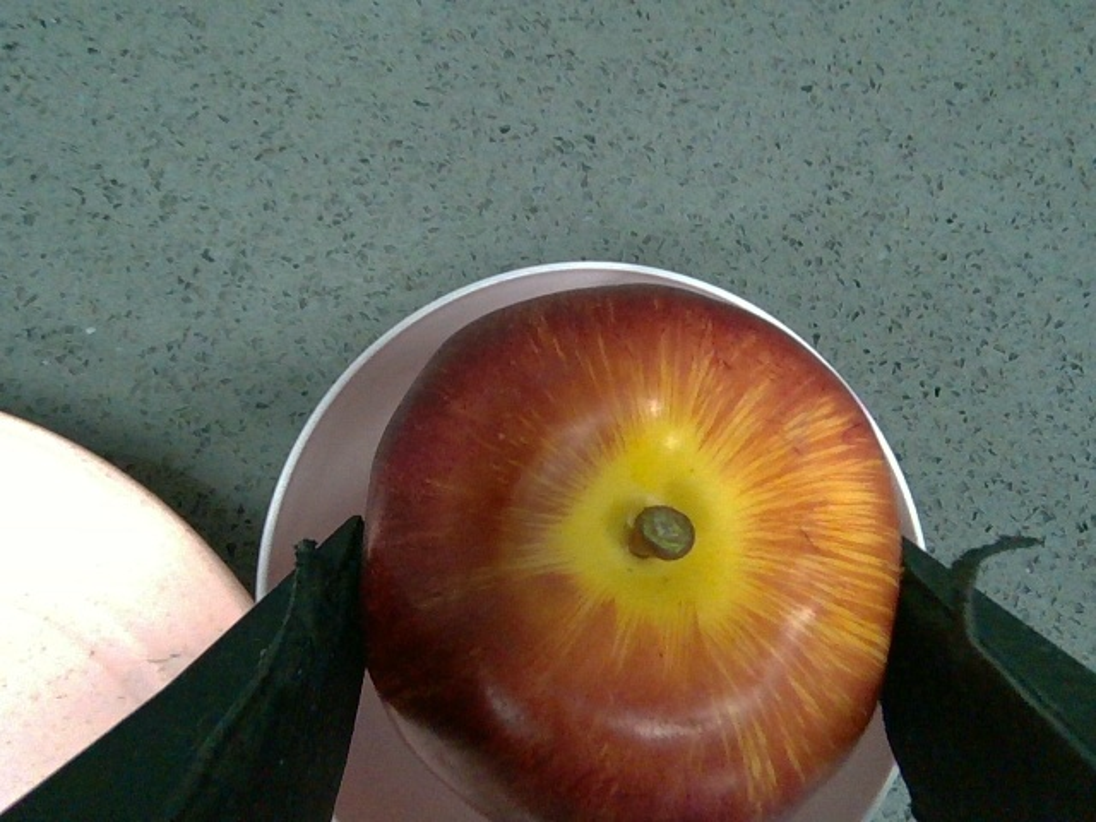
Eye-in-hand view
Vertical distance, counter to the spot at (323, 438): 4.5 cm
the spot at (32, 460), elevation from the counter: 2.5 cm
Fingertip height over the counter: 6.3 cm
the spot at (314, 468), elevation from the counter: 4.3 cm
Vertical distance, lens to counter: 16.5 cm
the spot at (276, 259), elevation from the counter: 0.0 cm
